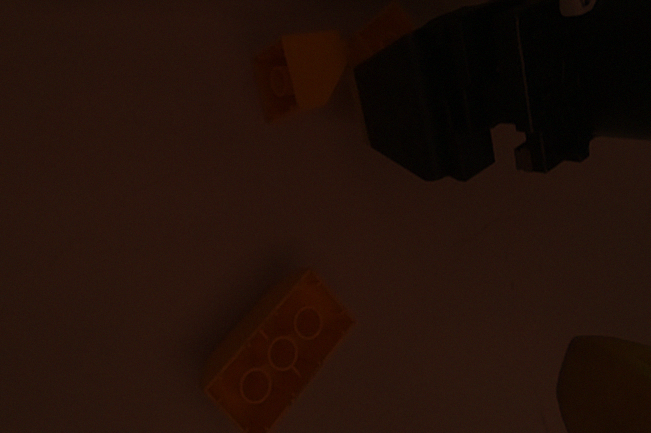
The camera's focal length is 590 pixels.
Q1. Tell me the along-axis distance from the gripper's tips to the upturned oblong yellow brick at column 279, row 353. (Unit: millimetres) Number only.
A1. 106

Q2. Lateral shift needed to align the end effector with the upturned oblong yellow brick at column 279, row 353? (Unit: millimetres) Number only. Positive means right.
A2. +8

